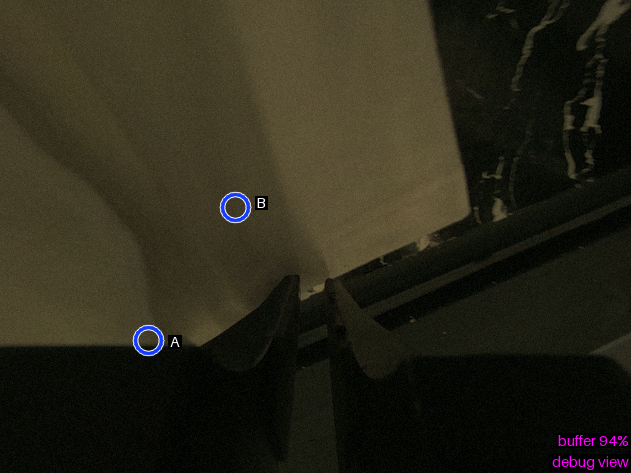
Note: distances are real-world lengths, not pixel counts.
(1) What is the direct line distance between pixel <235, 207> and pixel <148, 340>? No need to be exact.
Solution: 0.07 m.
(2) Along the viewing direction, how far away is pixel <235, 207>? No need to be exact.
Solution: 0.14 m.
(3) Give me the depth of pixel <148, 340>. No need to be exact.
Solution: 0.16 m.
